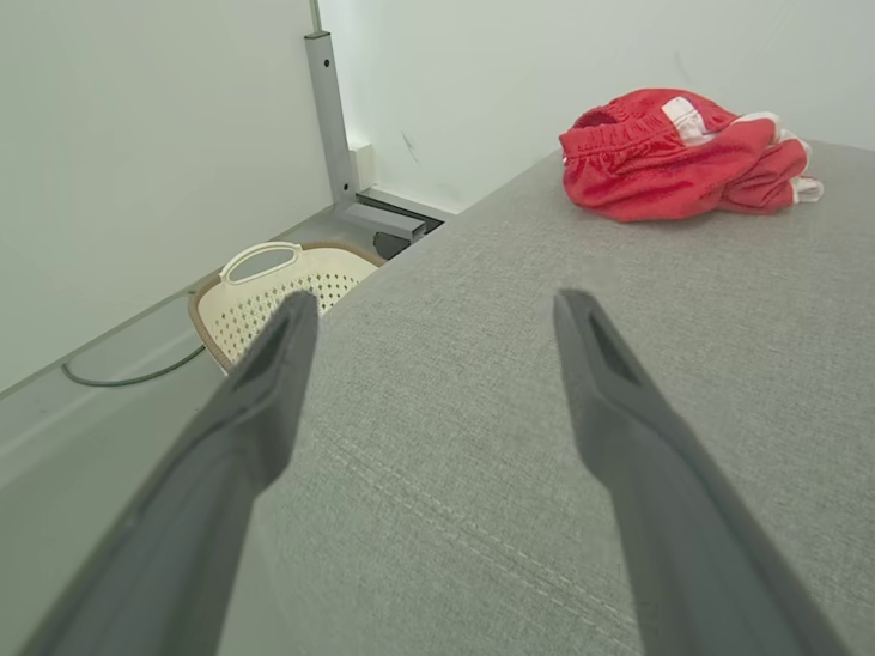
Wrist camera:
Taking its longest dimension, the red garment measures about 14.9 centimeters.
